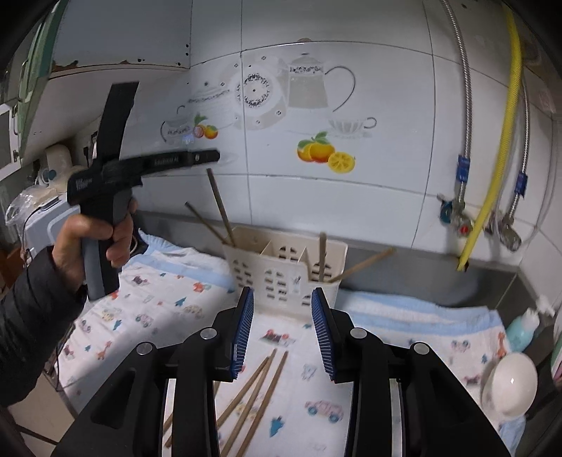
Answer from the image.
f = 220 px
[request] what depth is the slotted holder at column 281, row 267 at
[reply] It's about 31.0cm away.
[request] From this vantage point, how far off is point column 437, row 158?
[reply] Close to 26.8cm.
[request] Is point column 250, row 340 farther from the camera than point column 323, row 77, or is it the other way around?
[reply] Point column 250, row 340, I'd say.
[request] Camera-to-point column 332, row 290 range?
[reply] I'd estimate 30.9cm.
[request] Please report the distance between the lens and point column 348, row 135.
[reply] Estimated at 30.7cm.
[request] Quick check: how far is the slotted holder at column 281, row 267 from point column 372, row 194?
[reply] Approximately 19.9cm.
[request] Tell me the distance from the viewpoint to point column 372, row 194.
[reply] I'd say 34.3cm.
